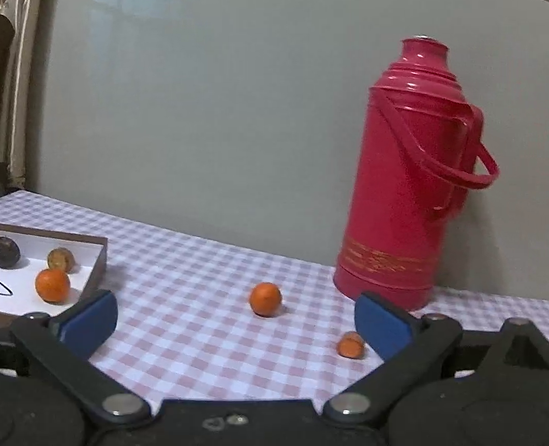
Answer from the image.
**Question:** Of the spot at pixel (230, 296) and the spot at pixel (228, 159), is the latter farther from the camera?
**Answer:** yes

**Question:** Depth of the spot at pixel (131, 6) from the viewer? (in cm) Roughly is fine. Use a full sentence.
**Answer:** The distance between the camera and the spot at pixel (131, 6) comes out to 62 cm.

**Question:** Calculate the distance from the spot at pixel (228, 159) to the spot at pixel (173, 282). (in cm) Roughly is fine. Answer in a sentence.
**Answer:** The spot at pixel (228, 159) and the spot at pixel (173, 282) sit about 26 cm from each other.

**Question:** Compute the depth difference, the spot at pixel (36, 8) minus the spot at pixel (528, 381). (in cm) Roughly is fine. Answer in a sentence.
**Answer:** Seen from the camera, the spot at pixel (36, 8) lies further off than the spot at pixel (528, 381) by about 56 cm.

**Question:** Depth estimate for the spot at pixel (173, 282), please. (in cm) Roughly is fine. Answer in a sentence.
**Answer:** The camera depth at the spot at pixel (173, 282) is 48 cm.

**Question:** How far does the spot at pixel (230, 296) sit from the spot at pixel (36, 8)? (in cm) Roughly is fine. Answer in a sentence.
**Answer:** The direct distance between the spot at pixel (36, 8) and the spot at pixel (230, 296) works out to 74 cm.

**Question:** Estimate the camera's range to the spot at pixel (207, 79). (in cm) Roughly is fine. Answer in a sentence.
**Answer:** The distance from the camera to the spot at pixel (207, 79) is 63 cm.

